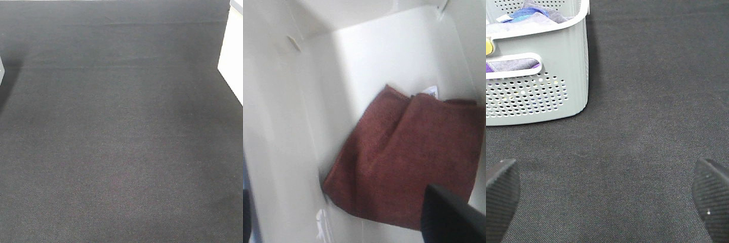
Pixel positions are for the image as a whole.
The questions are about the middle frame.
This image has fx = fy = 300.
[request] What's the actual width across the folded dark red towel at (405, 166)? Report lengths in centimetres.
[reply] Probably around 15.3 cm.
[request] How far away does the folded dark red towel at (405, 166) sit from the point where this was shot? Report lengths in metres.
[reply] Its depth is about 0.340 m.
